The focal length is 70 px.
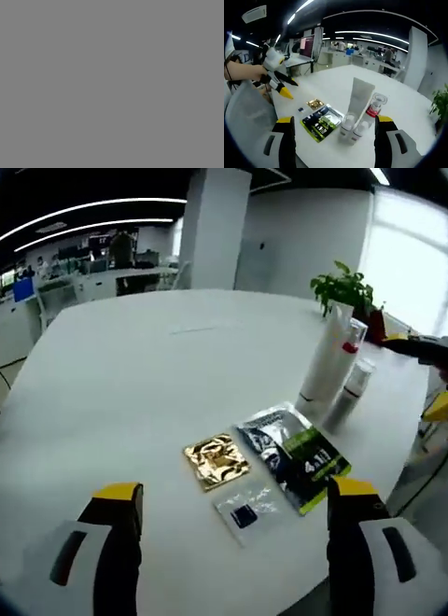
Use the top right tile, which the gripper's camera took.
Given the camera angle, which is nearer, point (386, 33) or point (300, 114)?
point (300, 114)

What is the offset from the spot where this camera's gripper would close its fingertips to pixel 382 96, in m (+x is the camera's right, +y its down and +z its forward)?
(0.103, -0.025, 0.025)

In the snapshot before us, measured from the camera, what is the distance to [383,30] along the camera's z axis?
267.5cm

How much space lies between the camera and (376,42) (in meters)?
3.82

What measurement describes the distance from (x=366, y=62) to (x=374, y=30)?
9.562 feet

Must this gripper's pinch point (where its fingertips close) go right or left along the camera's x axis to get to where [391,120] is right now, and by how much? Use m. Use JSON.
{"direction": "right", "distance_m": 0.066}

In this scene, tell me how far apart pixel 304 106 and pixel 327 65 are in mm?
3356

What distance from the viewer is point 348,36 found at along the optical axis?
4.45 m

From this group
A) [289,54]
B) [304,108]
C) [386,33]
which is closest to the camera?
[304,108]

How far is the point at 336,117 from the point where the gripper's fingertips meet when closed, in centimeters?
17.6

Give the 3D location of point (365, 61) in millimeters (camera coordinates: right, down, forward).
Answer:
(849, -631, 1887)

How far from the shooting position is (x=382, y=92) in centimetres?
48.1

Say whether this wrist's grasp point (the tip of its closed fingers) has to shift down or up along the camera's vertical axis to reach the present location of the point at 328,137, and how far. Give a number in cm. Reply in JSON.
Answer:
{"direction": "down", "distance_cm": 12.4}

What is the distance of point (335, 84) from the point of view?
54.2 centimetres

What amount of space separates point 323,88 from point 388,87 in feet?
1.97

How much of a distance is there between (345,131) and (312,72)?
82.5 centimetres

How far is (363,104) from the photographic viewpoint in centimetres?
18.2

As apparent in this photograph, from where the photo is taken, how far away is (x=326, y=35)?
4363mm

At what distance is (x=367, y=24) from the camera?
276.7 cm

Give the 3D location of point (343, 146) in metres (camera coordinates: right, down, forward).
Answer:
(0.027, 0.199, 0.176)

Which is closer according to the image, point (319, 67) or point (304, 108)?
point (304, 108)

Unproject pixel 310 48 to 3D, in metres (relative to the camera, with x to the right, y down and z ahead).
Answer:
(-0.231, -0.341, 0.613)

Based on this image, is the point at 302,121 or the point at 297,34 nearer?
the point at 302,121

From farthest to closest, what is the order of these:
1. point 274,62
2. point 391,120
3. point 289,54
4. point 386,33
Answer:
point 386,33 > point 289,54 > point 274,62 > point 391,120

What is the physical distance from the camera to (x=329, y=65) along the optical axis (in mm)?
3474

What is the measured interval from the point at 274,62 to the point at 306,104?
24.2cm

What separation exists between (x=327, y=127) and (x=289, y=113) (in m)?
0.18
